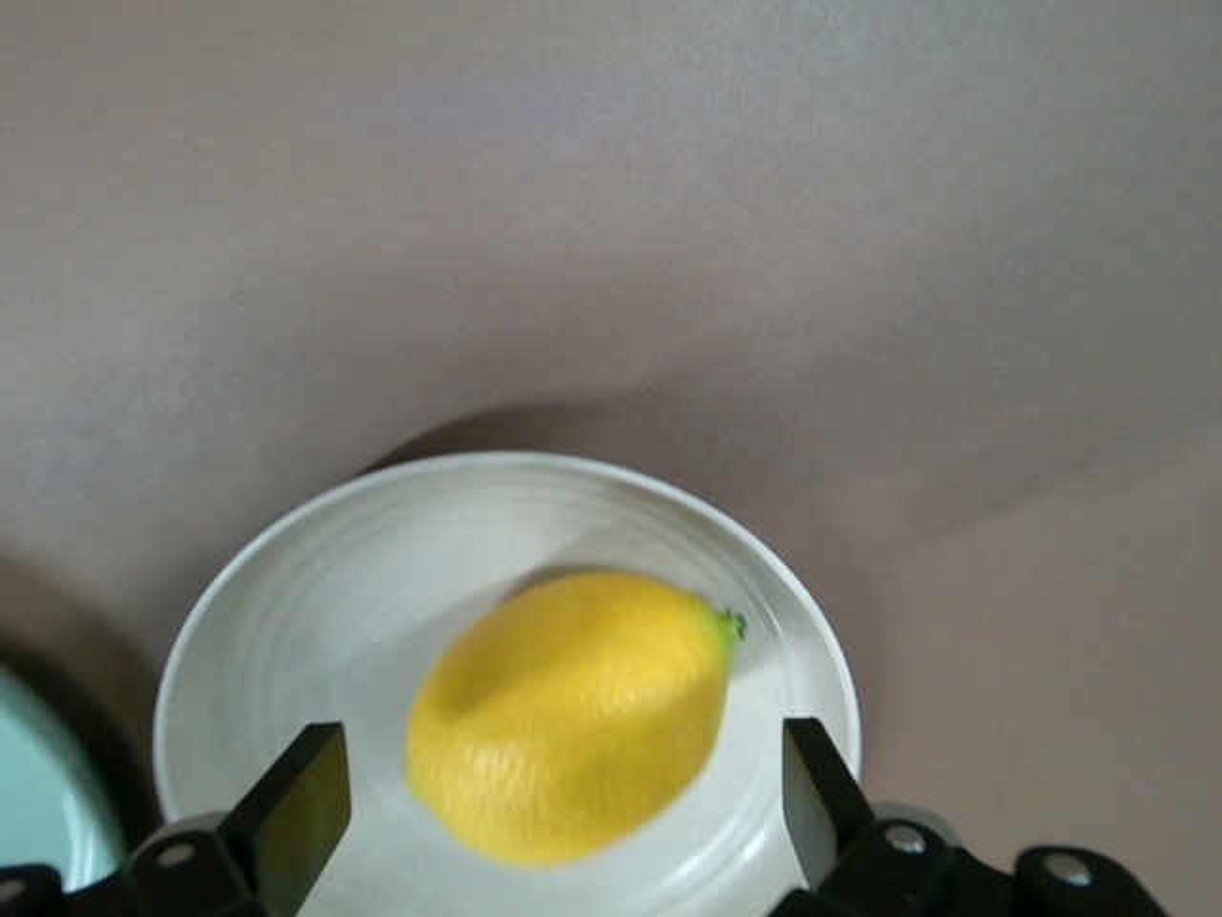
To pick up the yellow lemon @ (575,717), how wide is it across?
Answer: About 77 millimeters, judging by the image.
